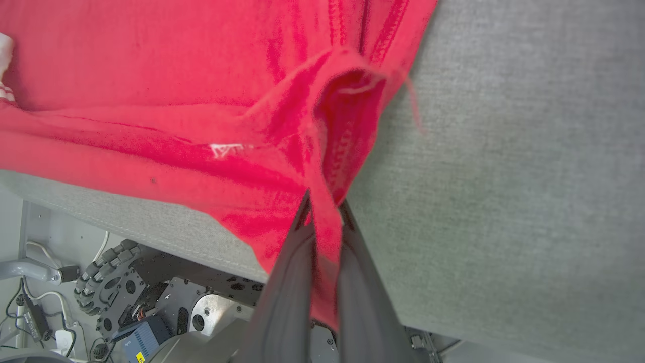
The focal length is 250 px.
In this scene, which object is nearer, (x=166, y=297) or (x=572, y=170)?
(x=572, y=170)

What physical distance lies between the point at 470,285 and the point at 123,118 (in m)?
0.220

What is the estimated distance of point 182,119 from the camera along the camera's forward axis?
0.138 metres

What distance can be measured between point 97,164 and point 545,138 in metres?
0.266

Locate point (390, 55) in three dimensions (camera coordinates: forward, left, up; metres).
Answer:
(0.106, -0.030, 0.053)

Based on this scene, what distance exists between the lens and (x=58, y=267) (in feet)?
2.401

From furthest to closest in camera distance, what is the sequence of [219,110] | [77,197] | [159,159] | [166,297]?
[166,297]
[77,197]
[159,159]
[219,110]

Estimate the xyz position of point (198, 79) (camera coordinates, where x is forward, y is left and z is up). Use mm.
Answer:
(142, 72, 57)

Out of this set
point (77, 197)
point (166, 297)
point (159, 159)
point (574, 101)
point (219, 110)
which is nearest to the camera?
point (574, 101)

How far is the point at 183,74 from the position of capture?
0.145 meters

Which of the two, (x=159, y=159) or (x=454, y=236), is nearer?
(x=454, y=236)

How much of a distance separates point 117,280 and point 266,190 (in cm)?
50.5

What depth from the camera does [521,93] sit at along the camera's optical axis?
98 mm

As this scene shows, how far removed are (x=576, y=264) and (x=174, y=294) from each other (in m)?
0.552

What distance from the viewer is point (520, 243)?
0.105 m

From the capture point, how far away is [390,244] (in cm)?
12.1

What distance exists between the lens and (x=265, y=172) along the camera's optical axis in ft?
0.432

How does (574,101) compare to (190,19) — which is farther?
(190,19)

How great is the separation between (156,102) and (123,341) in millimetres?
558

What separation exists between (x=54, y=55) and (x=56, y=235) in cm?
92.7

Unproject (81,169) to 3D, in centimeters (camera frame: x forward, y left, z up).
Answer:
(18.2, 18.4, 0.7)

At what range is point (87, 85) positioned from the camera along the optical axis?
173 millimetres

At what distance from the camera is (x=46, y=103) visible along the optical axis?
19.0 cm
